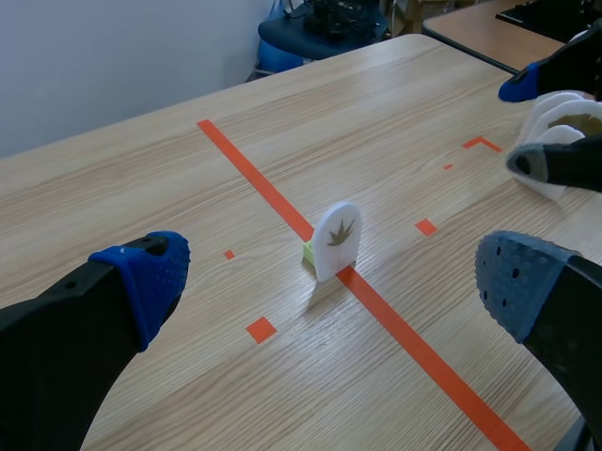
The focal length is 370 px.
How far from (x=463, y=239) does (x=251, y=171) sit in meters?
0.26

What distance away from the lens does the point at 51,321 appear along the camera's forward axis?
68 mm

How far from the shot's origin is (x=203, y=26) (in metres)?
1.40

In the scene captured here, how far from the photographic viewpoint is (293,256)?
0.38 meters

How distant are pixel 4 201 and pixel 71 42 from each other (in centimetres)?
89.0

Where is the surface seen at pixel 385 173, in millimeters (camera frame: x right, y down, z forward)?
(103, -76, 472)

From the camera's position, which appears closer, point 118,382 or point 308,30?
point 118,382

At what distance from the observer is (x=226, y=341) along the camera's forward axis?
32.0cm

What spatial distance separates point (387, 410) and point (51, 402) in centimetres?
26.9

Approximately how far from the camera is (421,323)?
337 mm

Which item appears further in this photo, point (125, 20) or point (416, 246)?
point (125, 20)

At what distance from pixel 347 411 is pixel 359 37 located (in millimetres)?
1487

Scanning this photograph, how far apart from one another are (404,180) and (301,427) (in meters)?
0.31

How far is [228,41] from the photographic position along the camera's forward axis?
1.53 meters

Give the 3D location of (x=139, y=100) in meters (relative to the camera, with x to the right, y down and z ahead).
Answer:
(-0.595, -0.480, 1.329)

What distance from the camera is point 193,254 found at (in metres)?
0.38

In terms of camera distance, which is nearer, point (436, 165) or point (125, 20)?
point (436, 165)

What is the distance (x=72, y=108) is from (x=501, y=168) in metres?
1.23

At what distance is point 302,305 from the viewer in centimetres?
34.6

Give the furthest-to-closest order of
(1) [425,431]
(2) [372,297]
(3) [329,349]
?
(2) [372,297], (3) [329,349], (1) [425,431]

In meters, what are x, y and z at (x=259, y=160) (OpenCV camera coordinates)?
(-0.058, -0.094, 0.481)

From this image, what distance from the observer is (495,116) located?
57.0 cm

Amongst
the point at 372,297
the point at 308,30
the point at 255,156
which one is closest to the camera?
the point at 372,297
